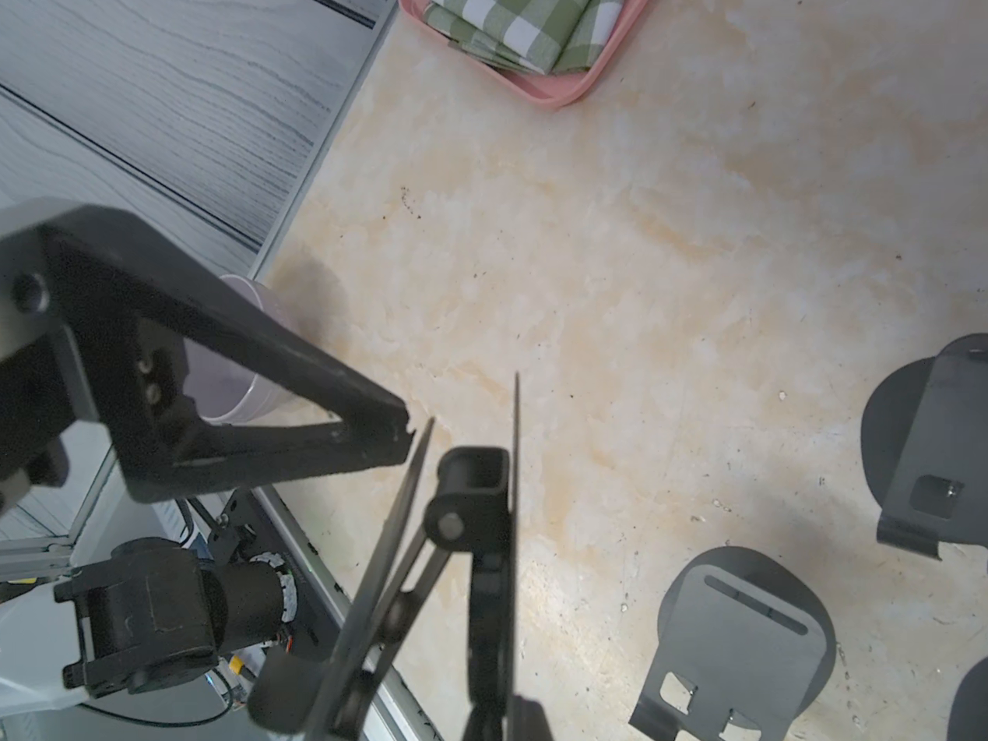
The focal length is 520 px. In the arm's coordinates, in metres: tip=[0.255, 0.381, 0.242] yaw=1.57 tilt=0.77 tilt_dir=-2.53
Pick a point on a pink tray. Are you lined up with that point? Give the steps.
Pink tray: at (549, 92)
Spot straight below the gripper: (691, 586)
Error right in the picture: about -0.092 m
Error up in the picture: about 0.297 m
Picture right, in the arm's axes = (cos(yaw), sin(yaw)) = (cos(1.57), sin(1.57)) = (0.001, 1.000)
Picture up, in the arm's axes = (-sin(yaw), cos(yaw)) = (-1.000, 0.001)
Move = error right * picture right + error up * picture up = -0.092 * (0.001, 1.000) + 0.297 * (-1.000, 0.001) = (-0.297, -0.092) m
New position = tip + move = (0.255, 0.381) + (-0.297, -0.092) = (-0.042, 0.289) m
Distance to move = sqrt((-0.297)^2 + (-0.092)^2) = 0.311 m
Lined up (within 0.02 m)? 0.311 >= 0.02, so no
